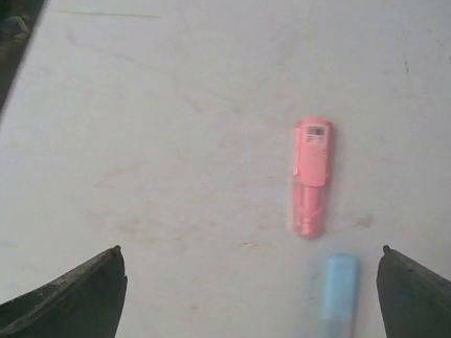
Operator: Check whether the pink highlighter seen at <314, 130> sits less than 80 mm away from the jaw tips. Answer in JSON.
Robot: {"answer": false}
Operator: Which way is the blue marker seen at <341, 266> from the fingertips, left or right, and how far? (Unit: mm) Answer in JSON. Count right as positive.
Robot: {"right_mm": 63}
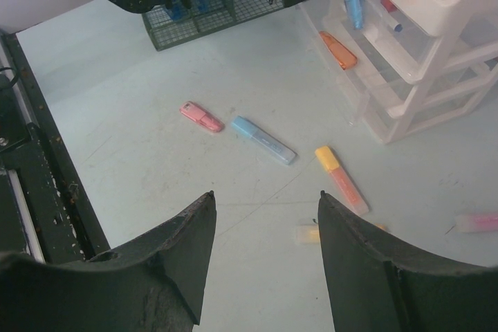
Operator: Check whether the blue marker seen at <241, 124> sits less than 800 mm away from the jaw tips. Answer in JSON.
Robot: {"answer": true}
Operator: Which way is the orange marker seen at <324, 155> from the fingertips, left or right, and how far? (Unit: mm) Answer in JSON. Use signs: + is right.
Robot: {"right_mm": 84}
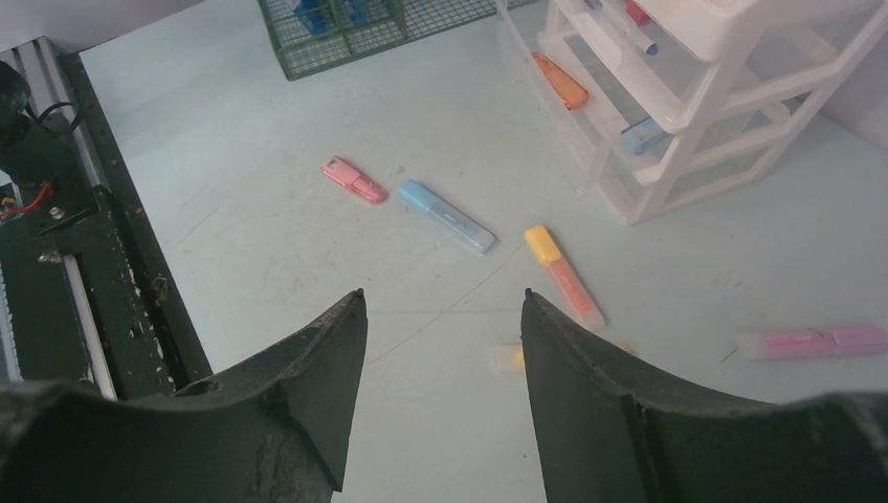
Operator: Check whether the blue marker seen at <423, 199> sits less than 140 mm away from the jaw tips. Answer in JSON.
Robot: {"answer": false}
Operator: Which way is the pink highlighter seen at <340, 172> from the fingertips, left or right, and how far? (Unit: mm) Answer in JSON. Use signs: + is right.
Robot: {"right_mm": -118}
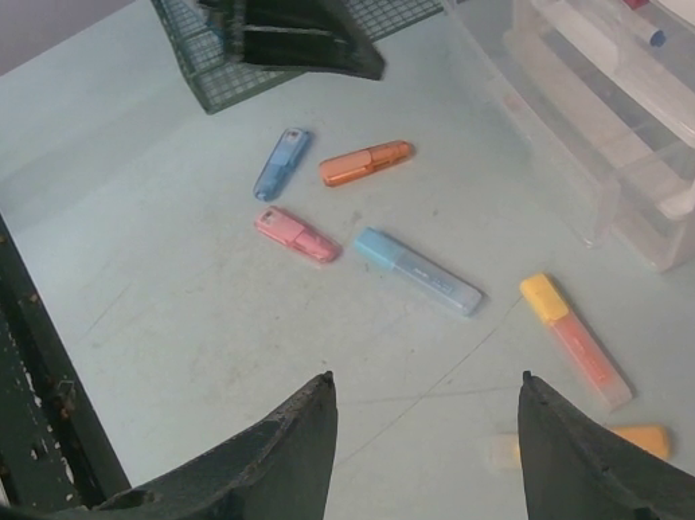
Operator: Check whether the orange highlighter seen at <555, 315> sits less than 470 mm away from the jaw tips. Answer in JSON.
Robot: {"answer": true}
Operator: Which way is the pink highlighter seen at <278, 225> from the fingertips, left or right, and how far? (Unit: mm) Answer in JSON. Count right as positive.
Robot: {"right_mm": -132}
